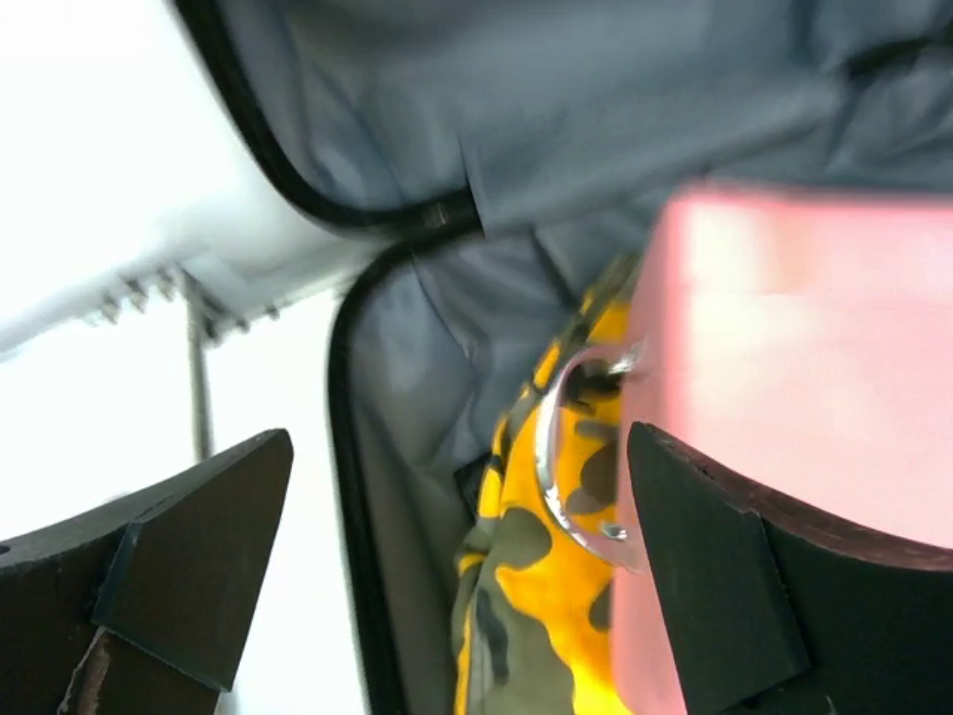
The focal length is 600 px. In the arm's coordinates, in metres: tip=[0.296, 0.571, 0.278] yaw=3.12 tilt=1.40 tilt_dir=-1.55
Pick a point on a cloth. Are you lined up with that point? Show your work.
Cloth: pixel (553, 611)
Where the gripper would land if it went straight down: (537, 557)
Error right in the picture ~ 0.006 m
Error up in the picture ~ -0.024 m
Picture right, in the arm's axes = (cos(yaw), sin(yaw)) = (cos(3.12), sin(3.12)) = (-1.000, 0.022)
Picture up, in the arm's axes = (-sin(yaw), cos(yaw)) = (-0.022, -1.000)
Move = error right * picture right + error up * picture up = 0.006 * (-1.000, 0.022) + (-0.024) * (-0.022, -1.000) = (-0.005, 0.024) m
Goal = tip + move = (0.296, 0.571) + (-0.005, 0.024) = (0.291, 0.595) m
Distance to move = sqrt((-0.005)**2 + 0.024**2) = 0.025 m
Lined up (within 0.02 m)? 0.025 >= 0.02, so no
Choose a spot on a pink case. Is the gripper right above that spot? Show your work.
Pink case: pixel (806, 343)
Where the gripper would land if it went straight down: (537, 557)
Error right in the picture ~ 0.109 m
Error up in the picture ~ 0.047 m
Picture right, in the arm's axes = (cos(yaw), sin(yaw)) = (cos(3.12), sin(3.12)) = (-1.000, 0.022)
Picture up, in the arm's axes = (-sin(yaw), cos(yaw)) = (-0.022, -1.000)
Move = error right * picture right + error up * picture up = 0.109 * (-1.000, 0.022) + 0.047 * (-0.022, -1.000) = (-0.110, -0.045) m
Goal = tip + move = (0.296, 0.571) + (-0.110, -0.045) = (0.186, 0.526) m
Distance to move = sqrt((-0.110)**2 + (-0.045)**2) = 0.119 m
Lined up (within 0.02 m)? 0.119 >= 0.02, so no
